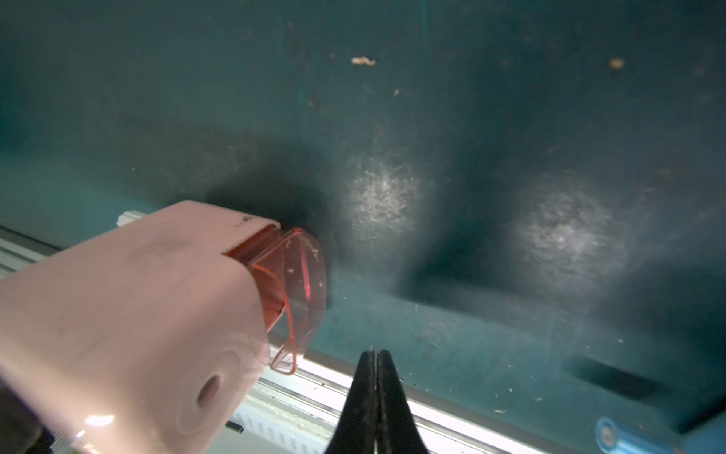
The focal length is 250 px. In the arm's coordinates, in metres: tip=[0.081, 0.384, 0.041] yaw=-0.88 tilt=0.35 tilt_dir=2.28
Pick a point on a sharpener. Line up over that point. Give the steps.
Sharpener: pixel (129, 313)
Going straight down, the gripper lands at: (389, 310)
Offset right in the image ~ -0.055 m
Offset up in the image ~ 0.037 m
Image right, in the arm's axes = (cos(yaw), sin(yaw)) = (cos(-0.88), sin(-0.88)) = (0.637, -0.771)
Image up, in the arm's axes = (-sin(yaw), cos(yaw)) = (0.771, 0.637)
Move = offset right * image right + offset up * image up = -0.055 * (0.637, -0.771) + 0.037 * (0.771, 0.637) = (-0.007, 0.066) m
Goal = tip + move = (0.081, 0.384) + (-0.007, 0.066) = (0.074, 0.450) m
Distance to move = sqrt((-0.007)**2 + 0.066**2) = 0.066 m
Lined up before moving (within 0.02 m)? 0.066 >= 0.02, so no
